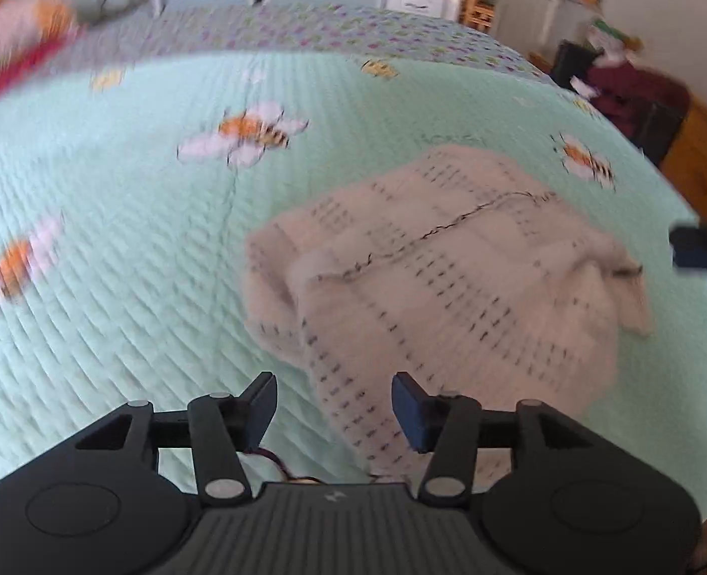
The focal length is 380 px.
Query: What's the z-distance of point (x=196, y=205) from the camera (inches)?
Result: 13.9 in or so.
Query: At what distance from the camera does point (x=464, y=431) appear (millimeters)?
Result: Point (x=464, y=431) sits about 81 mm away.
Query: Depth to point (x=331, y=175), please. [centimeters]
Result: Its depth is about 40.7 cm.
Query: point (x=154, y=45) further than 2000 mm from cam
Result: No
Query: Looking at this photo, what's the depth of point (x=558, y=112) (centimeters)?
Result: Estimated at 69.8 cm.
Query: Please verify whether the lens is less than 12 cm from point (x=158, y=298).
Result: No
